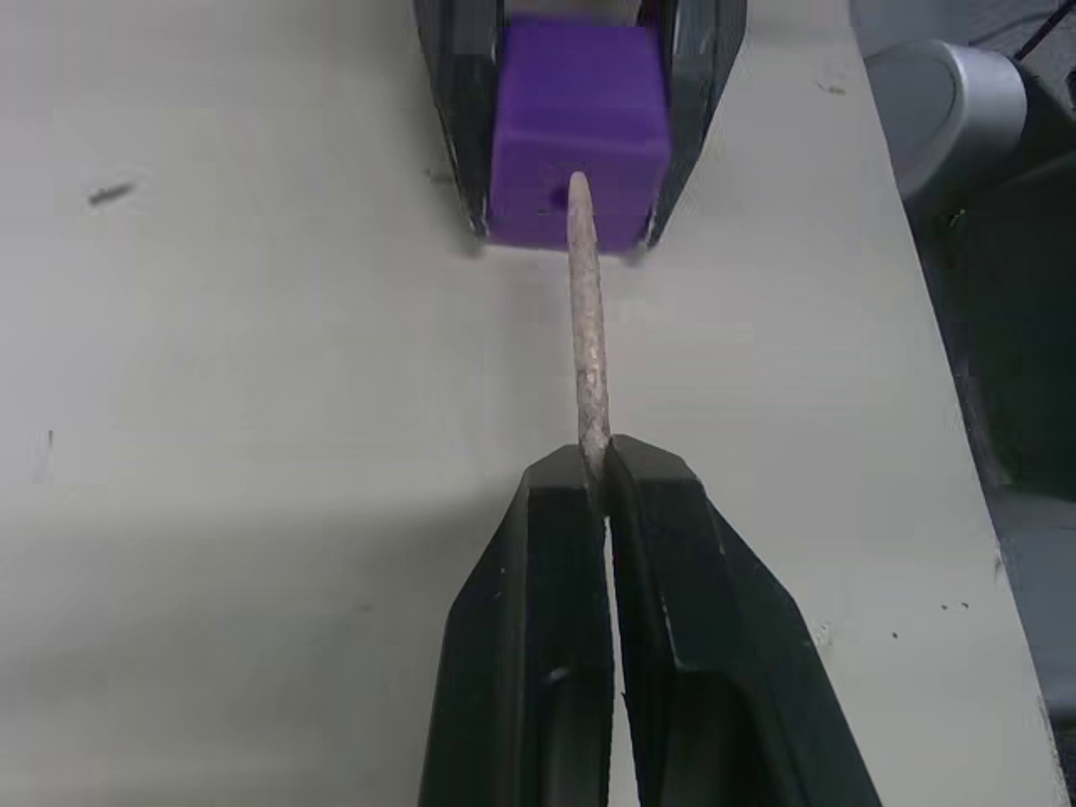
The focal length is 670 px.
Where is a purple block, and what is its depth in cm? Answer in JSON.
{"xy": [580, 93], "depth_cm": 11.2}
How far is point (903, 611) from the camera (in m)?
0.122
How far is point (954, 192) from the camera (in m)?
0.285
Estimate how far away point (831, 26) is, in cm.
17.2
